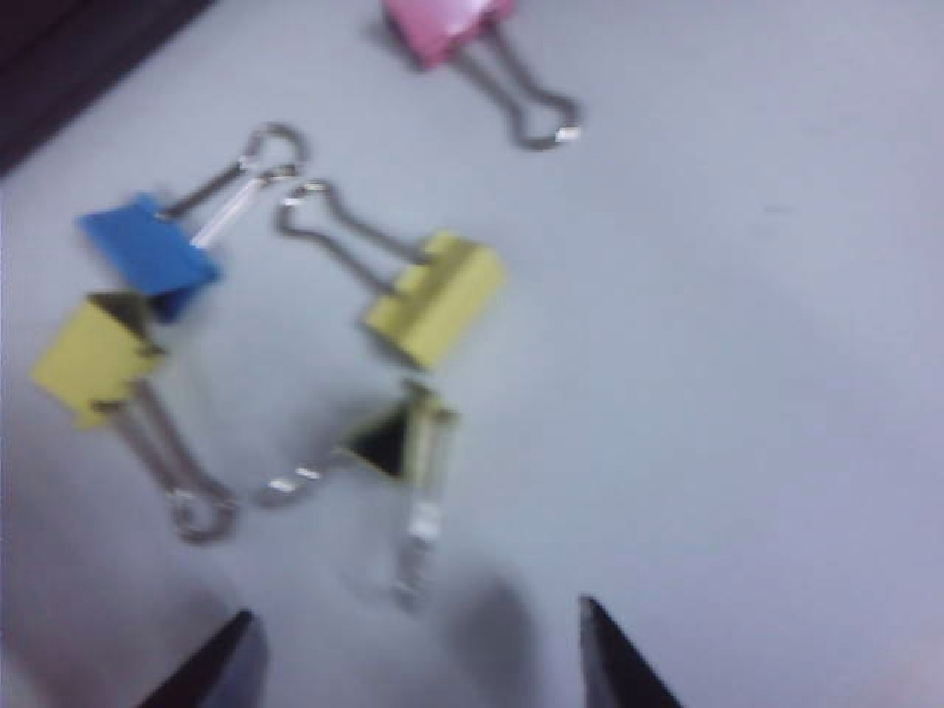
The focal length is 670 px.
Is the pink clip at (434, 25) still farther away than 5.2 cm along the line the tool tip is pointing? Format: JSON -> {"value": true}
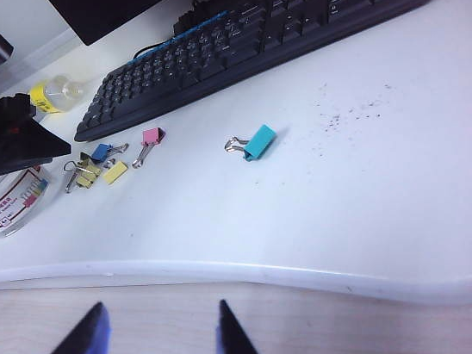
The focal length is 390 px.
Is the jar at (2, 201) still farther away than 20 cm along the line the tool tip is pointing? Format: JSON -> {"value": true}
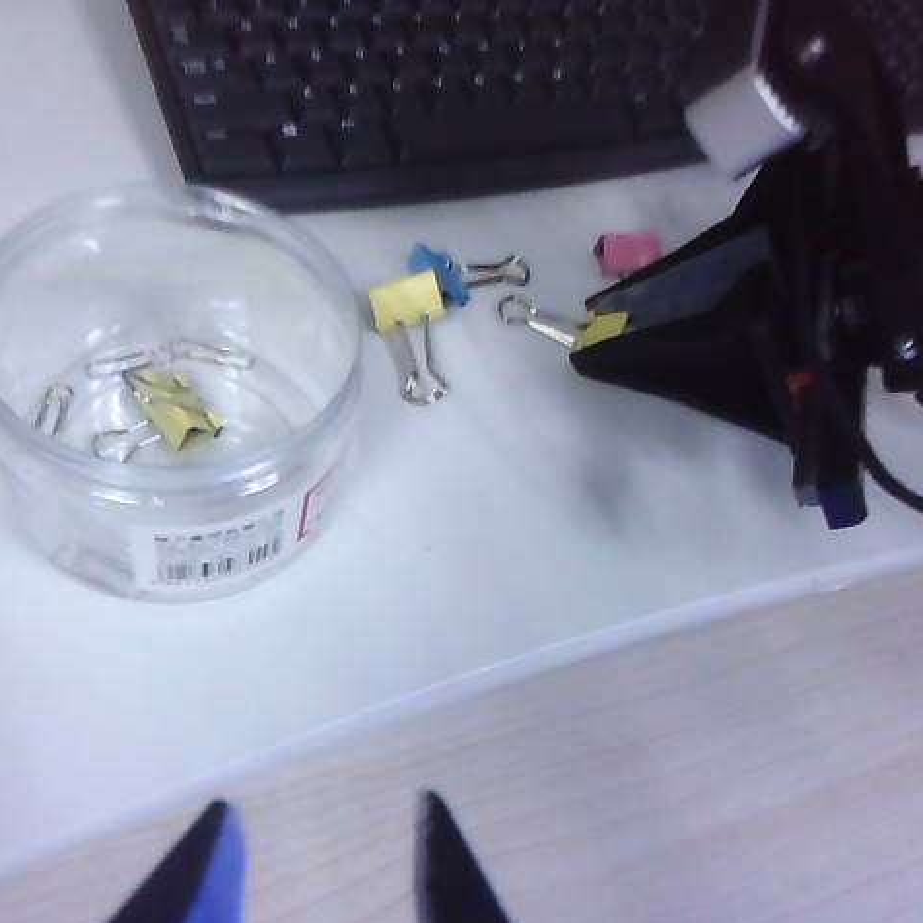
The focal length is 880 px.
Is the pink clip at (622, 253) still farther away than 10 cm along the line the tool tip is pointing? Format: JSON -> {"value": true}
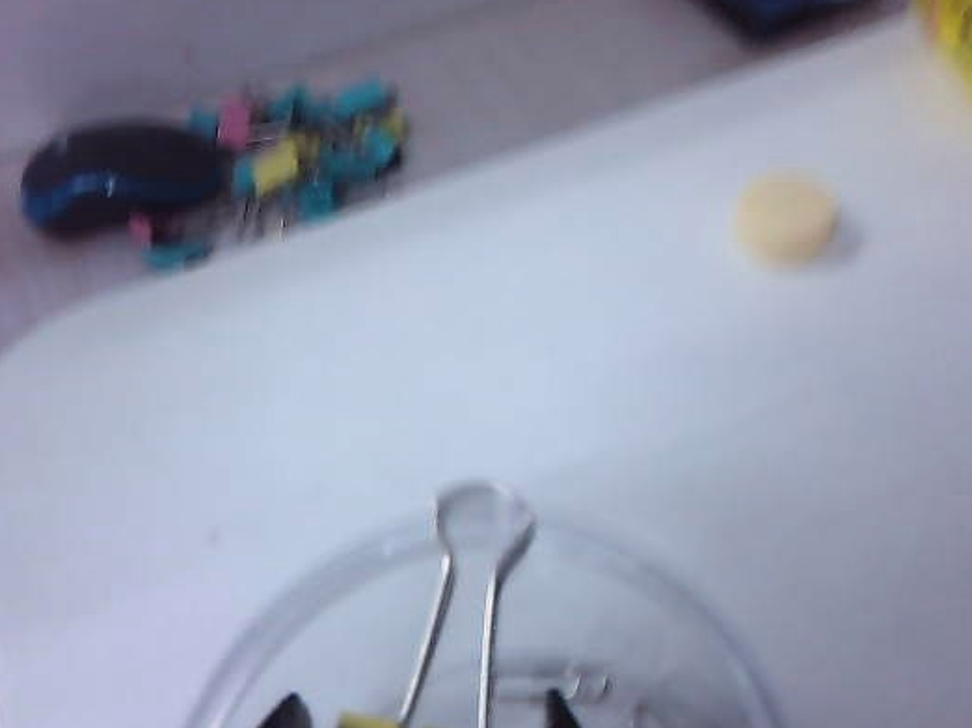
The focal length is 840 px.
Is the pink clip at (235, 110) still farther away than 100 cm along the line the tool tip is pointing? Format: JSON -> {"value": false}
